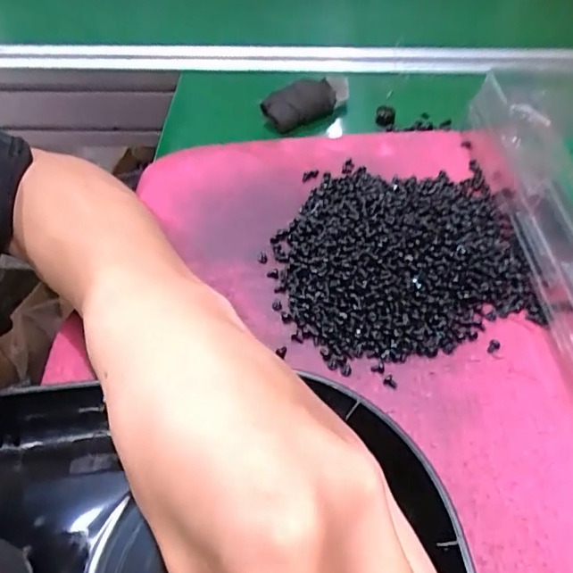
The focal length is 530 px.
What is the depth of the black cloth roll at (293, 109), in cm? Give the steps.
Edges: (265, 118), (333, 89)
True size: about 5.5 cm
Size in the image = sqrt((333 - 265)^2 + (118 - 89)^2) = 74 px
Depth = focal length * true size / size in the image = 530 * 5.5 / 74 = 39.4 cm
